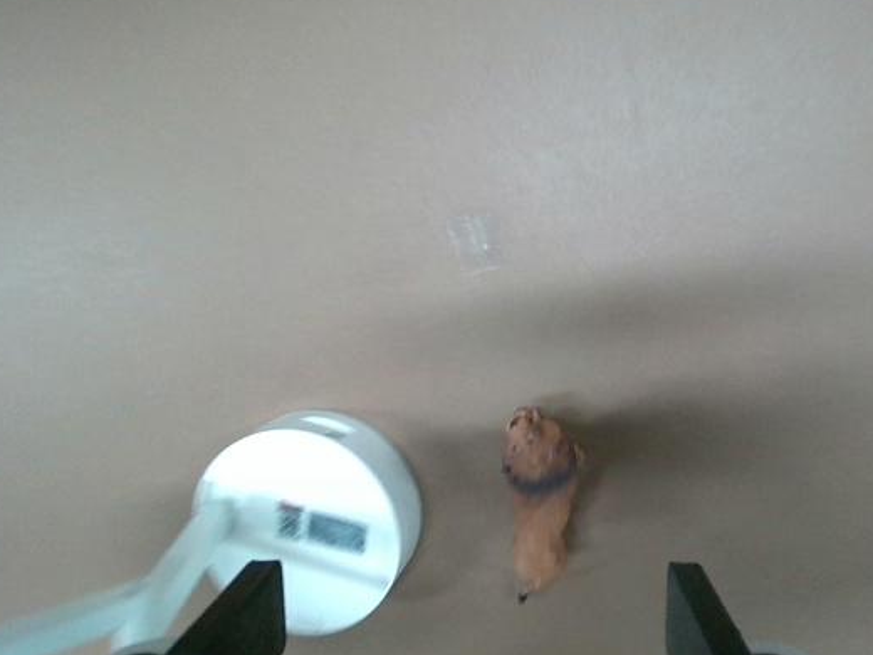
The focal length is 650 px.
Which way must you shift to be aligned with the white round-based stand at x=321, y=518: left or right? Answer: Left
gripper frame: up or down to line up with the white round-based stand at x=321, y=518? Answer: Down
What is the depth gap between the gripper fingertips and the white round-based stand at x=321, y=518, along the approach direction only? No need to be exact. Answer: 18 cm
